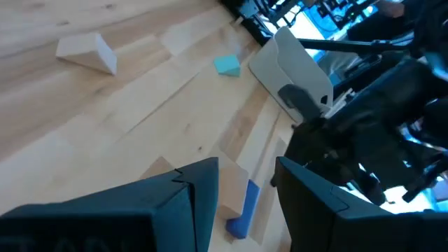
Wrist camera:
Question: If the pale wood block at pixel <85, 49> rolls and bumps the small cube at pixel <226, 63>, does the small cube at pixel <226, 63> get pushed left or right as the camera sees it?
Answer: right

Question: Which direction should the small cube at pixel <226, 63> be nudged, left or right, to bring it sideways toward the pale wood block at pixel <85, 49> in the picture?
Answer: left

